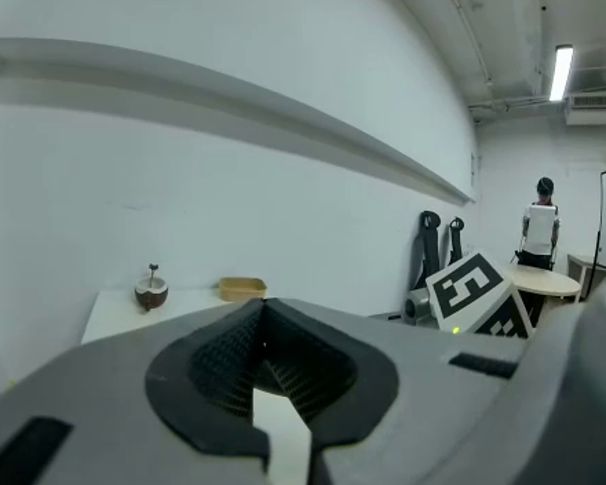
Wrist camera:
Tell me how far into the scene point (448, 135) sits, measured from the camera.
Roughly 200.1 centimetres.
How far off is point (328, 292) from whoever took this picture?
Somewhere near 124.6 centimetres.
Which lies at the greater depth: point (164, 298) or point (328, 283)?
I'd go with point (328, 283).
